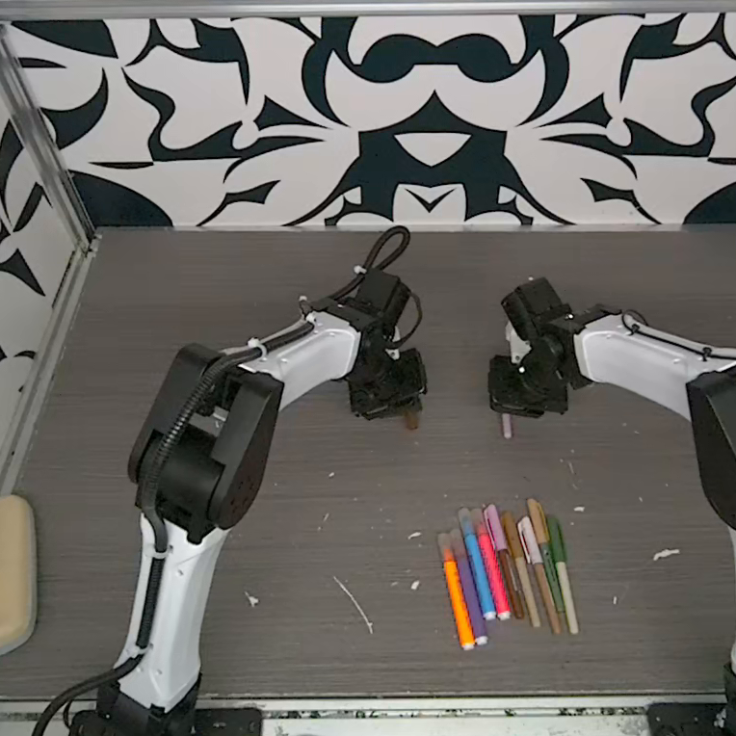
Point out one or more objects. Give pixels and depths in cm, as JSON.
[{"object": "orange highlighter pen", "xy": [457, 599], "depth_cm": 83.9}, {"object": "purple highlighter pen", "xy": [472, 599], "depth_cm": 84.0}]
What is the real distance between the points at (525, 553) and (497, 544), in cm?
3.4
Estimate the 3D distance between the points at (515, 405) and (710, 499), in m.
0.334
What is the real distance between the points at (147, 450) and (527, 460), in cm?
54.3
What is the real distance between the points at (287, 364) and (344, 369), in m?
0.120
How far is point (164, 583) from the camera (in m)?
0.598
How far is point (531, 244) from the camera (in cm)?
126.6
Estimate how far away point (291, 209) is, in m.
1.246
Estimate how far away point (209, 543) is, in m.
0.582
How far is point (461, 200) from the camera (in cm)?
123.4
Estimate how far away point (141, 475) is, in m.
0.577
